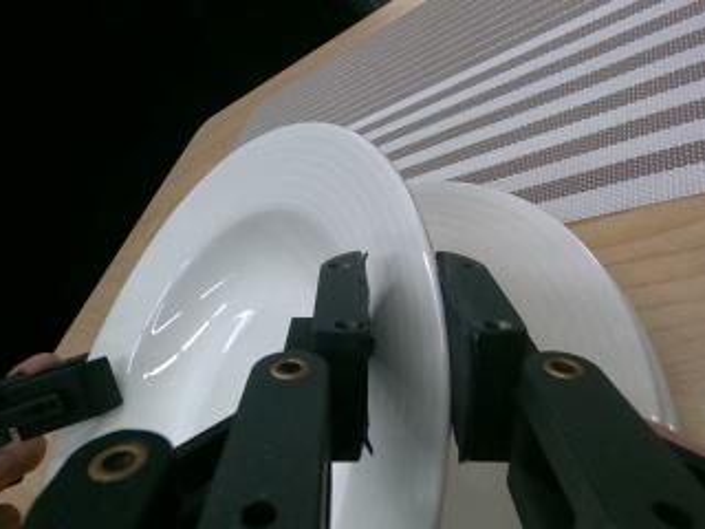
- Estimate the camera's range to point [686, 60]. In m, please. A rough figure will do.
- 0.20 m
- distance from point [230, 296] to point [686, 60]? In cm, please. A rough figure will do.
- 22 cm
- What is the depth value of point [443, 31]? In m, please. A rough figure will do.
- 0.37 m
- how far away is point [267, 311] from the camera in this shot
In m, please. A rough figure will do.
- 0.20 m
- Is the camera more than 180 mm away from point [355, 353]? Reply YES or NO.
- NO
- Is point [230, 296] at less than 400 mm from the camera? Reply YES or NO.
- YES
